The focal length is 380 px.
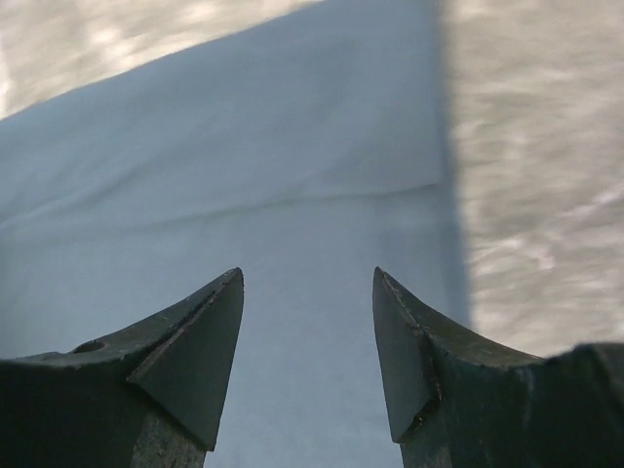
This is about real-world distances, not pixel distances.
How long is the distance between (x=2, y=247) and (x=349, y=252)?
307 millimetres

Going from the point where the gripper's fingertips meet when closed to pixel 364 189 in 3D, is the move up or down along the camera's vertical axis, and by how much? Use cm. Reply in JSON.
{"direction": "up", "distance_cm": 4.3}

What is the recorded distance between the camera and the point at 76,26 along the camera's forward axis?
26.0 centimetres

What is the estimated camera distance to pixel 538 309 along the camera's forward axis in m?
0.21

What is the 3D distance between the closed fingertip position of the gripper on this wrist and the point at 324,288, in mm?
99

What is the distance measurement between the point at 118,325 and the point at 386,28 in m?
0.29

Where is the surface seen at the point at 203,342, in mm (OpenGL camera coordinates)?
(-31, -29, -101)

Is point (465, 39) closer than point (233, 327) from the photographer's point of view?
No

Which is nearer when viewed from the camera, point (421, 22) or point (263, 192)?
point (421, 22)

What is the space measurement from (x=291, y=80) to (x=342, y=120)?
3.8 cm

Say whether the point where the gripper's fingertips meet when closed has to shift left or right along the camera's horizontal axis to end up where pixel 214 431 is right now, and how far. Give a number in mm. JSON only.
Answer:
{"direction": "left", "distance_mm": 26}

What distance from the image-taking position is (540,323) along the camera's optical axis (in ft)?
0.69

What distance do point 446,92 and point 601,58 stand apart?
0.07 m

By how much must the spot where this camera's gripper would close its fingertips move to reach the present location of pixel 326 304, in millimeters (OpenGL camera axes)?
(9, -29, -99)

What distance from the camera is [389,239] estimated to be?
0.23 meters

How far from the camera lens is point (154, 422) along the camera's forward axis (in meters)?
0.07

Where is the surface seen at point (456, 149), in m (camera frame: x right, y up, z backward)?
(0.073, 0.044, -0.204)

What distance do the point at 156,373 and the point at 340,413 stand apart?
22.0 cm

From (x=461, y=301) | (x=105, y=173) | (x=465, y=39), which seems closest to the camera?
(x=465, y=39)

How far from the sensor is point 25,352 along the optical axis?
357 mm

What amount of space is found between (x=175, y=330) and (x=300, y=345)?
18.4cm

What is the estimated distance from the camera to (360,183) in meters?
0.22

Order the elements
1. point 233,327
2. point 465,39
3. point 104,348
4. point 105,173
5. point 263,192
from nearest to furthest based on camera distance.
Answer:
point 104,348 → point 233,327 → point 465,39 → point 263,192 → point 105,173

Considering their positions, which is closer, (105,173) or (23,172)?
(105,173)

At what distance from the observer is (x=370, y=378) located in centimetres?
25.1

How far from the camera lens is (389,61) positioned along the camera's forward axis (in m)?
0.20

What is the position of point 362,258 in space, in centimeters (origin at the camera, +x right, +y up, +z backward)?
(2.6, -1.6, -23.3)
